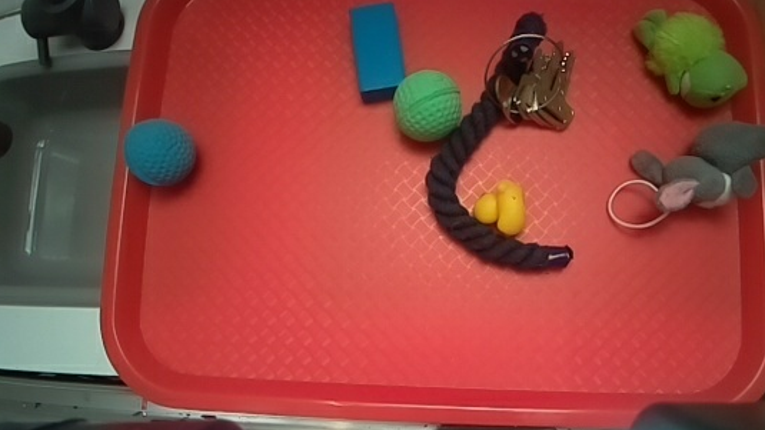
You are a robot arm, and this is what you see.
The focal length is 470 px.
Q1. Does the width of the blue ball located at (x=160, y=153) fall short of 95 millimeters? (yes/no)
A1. yes

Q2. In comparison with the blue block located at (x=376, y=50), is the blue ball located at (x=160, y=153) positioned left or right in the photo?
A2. left

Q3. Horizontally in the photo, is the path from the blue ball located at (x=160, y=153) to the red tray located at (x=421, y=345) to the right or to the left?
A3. right

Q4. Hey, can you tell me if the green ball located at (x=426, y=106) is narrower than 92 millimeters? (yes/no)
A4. yes

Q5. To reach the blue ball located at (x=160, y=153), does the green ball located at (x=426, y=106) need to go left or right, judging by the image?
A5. left

